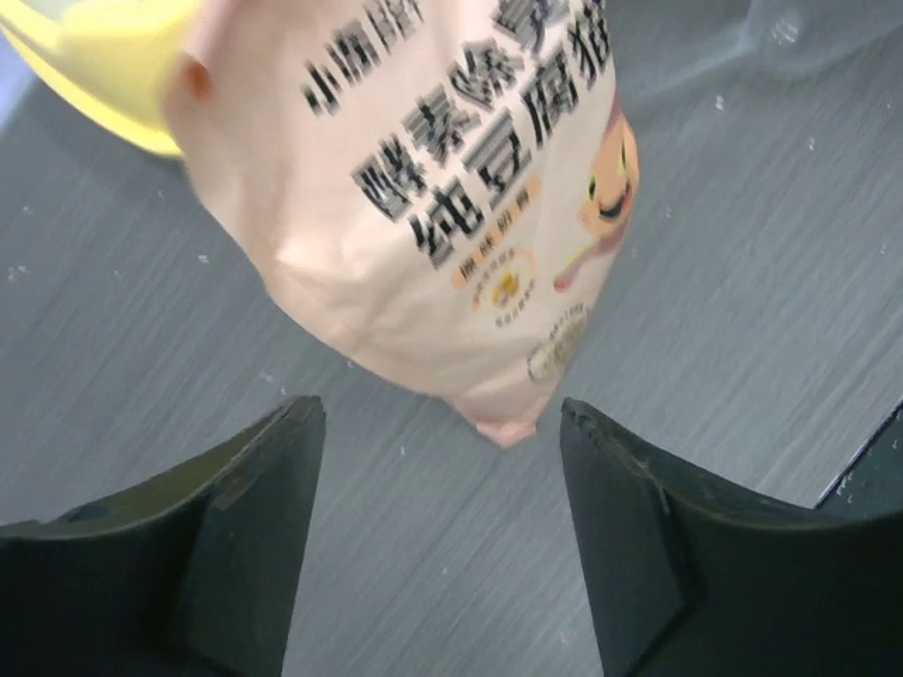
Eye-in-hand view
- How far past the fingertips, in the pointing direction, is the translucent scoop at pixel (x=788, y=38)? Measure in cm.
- 29.5 centimeters
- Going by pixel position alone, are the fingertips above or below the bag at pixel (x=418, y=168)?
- Below
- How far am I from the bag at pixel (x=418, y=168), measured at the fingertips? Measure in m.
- 0.091 meters
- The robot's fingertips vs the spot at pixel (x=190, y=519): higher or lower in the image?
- Higher
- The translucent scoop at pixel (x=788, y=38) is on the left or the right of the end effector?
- Right
